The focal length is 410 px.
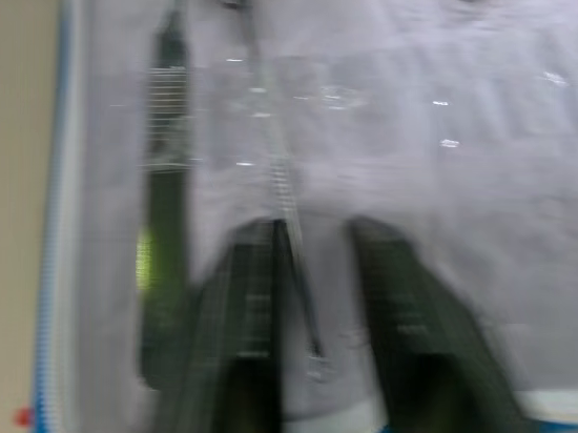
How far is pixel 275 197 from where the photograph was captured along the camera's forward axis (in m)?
0.107

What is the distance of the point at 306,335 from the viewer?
9.4cm

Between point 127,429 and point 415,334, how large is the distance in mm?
69

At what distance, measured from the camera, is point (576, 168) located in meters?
0.112

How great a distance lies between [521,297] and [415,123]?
0.052 m

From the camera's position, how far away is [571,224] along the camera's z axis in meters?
0.108

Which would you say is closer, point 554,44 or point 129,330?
point 129,330

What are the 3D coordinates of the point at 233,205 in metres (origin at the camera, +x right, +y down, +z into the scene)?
(-0.014, -0.003, 0.107)

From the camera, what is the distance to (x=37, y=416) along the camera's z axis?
9.6 cm

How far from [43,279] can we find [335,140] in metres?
0.086

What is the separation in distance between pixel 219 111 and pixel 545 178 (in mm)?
90

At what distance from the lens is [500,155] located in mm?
113

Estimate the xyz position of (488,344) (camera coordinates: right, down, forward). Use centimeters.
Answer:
(3.0, 1.9, 6.5)

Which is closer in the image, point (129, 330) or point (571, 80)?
point (129, 330)

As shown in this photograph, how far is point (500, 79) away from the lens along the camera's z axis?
119mm

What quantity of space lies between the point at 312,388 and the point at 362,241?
0.034 metres

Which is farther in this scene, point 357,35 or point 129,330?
point 357,35

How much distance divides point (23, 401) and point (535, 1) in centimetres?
18.1

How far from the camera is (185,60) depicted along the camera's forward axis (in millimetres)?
118

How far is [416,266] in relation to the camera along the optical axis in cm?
8.0

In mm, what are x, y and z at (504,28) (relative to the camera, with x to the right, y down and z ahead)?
(65, -57, 124)
